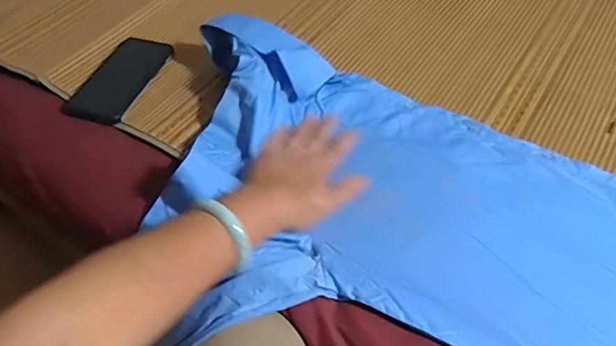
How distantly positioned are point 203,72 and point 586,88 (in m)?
0.48

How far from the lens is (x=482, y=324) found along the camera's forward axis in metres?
0.46

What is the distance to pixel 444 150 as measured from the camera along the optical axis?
22.67 inches

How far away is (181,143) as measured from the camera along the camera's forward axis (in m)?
0.57

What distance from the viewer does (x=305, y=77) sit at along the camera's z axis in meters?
0.59

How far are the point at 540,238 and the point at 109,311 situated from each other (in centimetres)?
41.2

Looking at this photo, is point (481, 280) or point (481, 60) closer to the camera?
point (481, 280)

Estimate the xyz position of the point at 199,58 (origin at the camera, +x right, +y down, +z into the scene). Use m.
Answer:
(-0.147, -0.154, 0.657)

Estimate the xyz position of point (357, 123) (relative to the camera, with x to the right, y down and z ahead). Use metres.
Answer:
(0.059, -0.060, 0.604)

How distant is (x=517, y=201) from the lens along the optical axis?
0.54 m

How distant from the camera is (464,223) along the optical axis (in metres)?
0.53

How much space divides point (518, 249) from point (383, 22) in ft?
1.26

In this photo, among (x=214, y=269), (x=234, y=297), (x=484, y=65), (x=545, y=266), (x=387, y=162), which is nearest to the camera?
(x=214, y=269)

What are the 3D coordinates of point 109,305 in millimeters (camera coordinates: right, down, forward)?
(-134, 90, 326)

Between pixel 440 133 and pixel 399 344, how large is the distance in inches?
10.21

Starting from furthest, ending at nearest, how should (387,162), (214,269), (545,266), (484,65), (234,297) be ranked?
(484,65) → (387,162) → (545,266) → (234,297) → (214,269)

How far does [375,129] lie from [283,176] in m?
0.15

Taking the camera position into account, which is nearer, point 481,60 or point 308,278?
point 308,278

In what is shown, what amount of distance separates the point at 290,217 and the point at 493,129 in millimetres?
276

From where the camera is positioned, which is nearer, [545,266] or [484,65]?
[545,266]

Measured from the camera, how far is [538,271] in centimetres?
49.8

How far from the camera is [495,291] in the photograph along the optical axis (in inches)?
19.09

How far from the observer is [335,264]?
0.48 m
